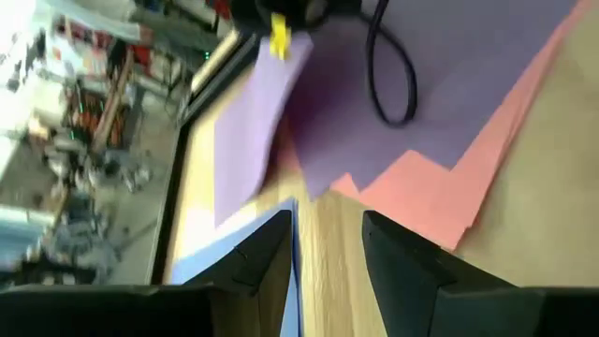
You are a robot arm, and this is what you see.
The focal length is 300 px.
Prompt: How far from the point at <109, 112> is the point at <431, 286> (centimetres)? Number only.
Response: 396

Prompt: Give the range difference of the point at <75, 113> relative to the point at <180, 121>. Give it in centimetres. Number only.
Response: 290

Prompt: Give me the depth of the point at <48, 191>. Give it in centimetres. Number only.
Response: 368

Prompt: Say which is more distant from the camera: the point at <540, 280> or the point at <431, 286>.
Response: point at <540, 280>

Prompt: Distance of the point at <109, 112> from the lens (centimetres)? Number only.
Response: 333

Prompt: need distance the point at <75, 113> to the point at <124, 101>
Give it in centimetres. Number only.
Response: 60

